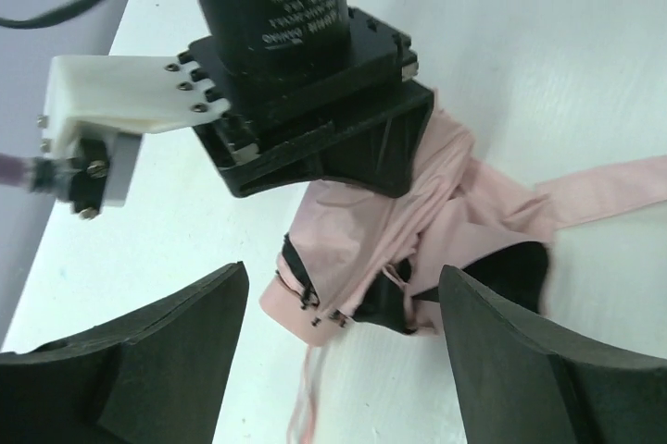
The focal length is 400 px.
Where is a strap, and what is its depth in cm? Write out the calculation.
Position in the image: (603, 191)
Opposite edges: (638, 160), (649, 204)
Apparent size = √((649 − 638)² + (204 − 160)²) = 45 px
True size ≈ 2.6 cm
Depth = focal length × true size ÷ apparent size = 400 × 2.6 ÷ 45 = 23.1 cm
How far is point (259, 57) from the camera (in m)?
0.15
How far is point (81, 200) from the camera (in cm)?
14.9
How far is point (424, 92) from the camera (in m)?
0.18
